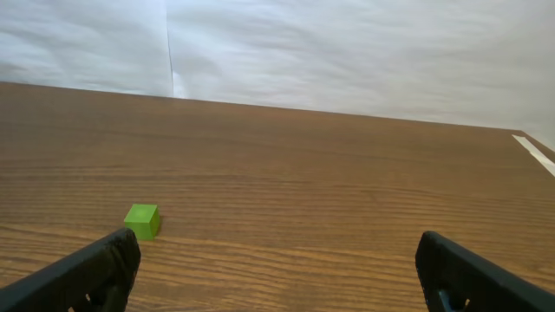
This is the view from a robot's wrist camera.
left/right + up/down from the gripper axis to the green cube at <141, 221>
14.4 centimetres to the left, then 12.4 centimetres down.
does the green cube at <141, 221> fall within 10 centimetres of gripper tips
No.
